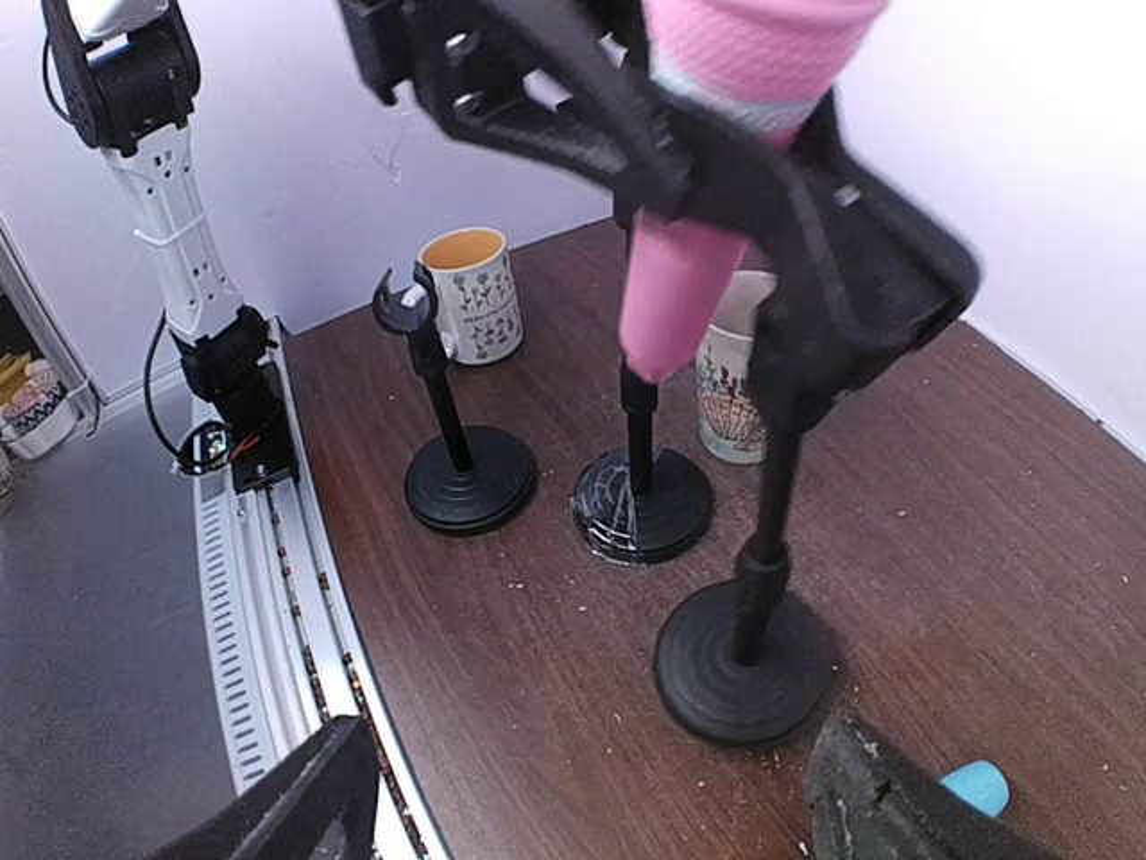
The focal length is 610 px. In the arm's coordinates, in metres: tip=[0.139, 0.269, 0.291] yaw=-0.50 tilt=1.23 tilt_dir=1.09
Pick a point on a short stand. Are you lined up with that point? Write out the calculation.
Short stand: at (641, 506)
Spot straight below the gripper: below the image
Gap right in the image ≈ 0.021 m
Gap up in the image ≈ 0.259 m
Image right, in the arm's axes = (cos(yaw), sin(yaw)) = (cos(-0.50), sin(-0.50)) = (0.878, -0.479)
Image up, in the arm's axes = (-sin(yaw), cos(yaw)) = (0.479, 0.878)
Move = gap right * image right + gap up * image up = 0.021 * (0.878, -0.479) + 0.259 * (0.479, 0.878) = (0.142, 0.217) m
Goal = tip + move = (0.139, 0.269) + (0.142, 0.217) = (0.281, 0.486) m
Length of the move = sqrt(0.142^2 + 0.217^2) = 0.259 m
Lined up (within 0.02 m)? 0.259 >= 0.02, so no
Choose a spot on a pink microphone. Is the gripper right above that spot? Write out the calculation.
Pink microphone: at (758, 61)
Spot straight below the gripper: below the image
Gap right in the image ≈ 0.036 m
Gap up in the image ≈ 0.076 m
Image right, in the arm's axes = (cos(yaw), sin(yaw)) = (cos(-0.50), sin(-0.50)) = (0.878, -0.479)
Image up, in the arm's axes = (-sin(yaw), cos(yaw)) = (0.479, 0.878)
Move = gap right * image right + gap up * image up = 0.036 * (0.878, -0.479) + 0.076 * (0.479, 0.878) = (0.068, 0.049) m
Goal = tip + move = (0.139, 0.269) + (0.068, 0.049) = (0.207, 0.318) m
Length of the move = sqrt(0.068^2 + 0.049^2) = 0.084 m
Lined up (within 0.02 m)? 0.084 >= 0.02, so no
